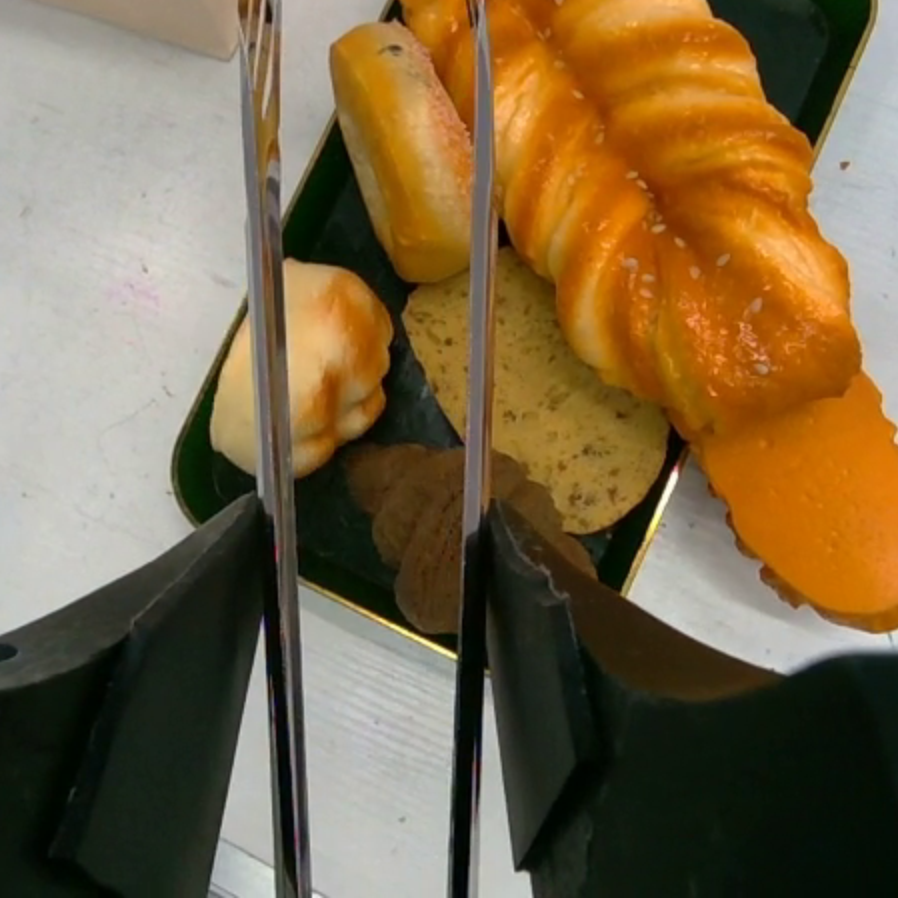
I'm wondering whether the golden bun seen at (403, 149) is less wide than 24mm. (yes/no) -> No.
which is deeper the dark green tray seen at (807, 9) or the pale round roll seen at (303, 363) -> The dark green tray.
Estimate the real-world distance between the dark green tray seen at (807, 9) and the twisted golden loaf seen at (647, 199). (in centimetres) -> Around 15.2cm.
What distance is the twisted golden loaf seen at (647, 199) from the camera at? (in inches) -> Around 9.9in.
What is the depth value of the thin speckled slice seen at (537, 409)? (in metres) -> Around 0.292m.
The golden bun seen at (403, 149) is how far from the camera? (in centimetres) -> Around 25.7cm.
